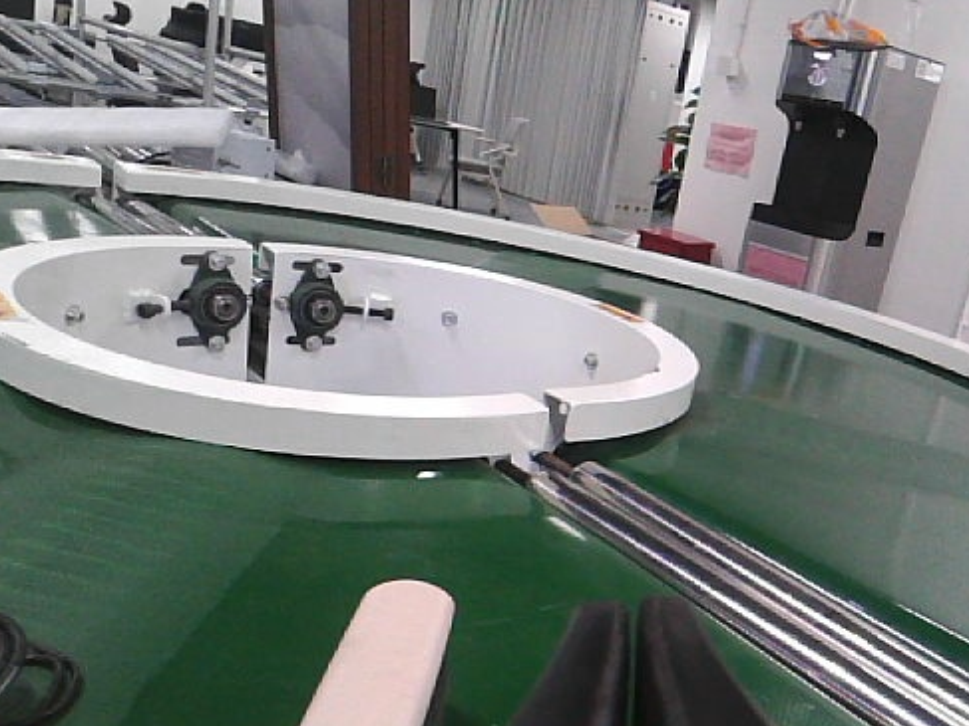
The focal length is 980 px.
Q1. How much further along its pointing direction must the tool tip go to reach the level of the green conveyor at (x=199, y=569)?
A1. About 338 mm along the axis.

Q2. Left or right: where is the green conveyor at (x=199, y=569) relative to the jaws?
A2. Should be left.

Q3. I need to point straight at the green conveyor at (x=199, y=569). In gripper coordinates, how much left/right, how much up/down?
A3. Shift 210 mm to the left and 173 mm down.

